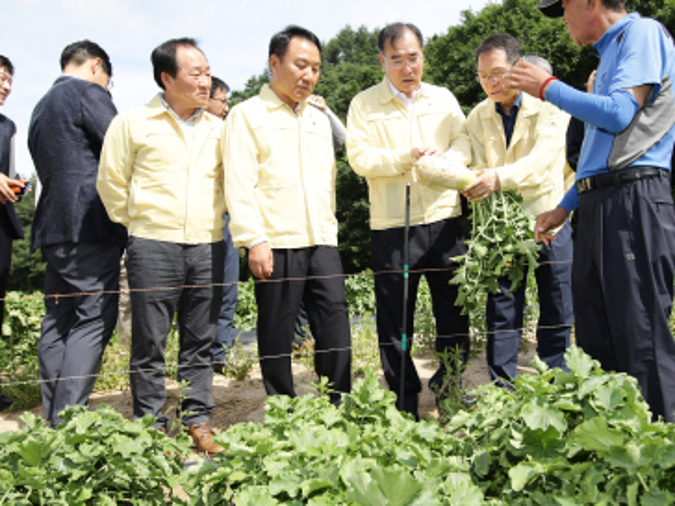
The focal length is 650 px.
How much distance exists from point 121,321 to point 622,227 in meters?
5.28

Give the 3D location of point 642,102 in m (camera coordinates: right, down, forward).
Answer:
(1.33, -0.66, 2.73)

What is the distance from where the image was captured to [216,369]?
6.38 metres

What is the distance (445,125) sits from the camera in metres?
4.20

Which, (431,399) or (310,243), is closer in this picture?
(310,243)

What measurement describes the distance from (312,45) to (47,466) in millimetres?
2708

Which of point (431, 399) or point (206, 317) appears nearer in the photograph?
point (206, 317)

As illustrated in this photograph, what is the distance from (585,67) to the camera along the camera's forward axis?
2333 cm

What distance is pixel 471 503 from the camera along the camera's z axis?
5.46 ft

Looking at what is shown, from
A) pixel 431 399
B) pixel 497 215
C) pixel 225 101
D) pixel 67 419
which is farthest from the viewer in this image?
pixel 225 101

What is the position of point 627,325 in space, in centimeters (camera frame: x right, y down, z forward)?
(125, 31, 269)

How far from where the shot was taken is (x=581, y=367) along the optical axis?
2.10 meters

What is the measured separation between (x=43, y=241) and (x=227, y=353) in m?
2.27

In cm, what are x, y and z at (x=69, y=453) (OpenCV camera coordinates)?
(-87, 66, 225)

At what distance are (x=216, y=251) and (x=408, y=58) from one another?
168 cm

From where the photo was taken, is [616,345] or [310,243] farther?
[310,243]

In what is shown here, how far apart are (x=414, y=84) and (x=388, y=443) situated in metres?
2.60

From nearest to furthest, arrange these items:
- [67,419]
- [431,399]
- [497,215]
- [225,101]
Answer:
[67,419] < [497,215] < [431,399] < [225,101]

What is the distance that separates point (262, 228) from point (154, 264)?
26.8 inches

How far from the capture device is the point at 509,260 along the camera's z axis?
3.59 metres

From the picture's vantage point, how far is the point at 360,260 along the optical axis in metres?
28.3

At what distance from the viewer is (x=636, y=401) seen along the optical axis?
6.35ft

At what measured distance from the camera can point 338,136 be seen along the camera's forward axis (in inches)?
193
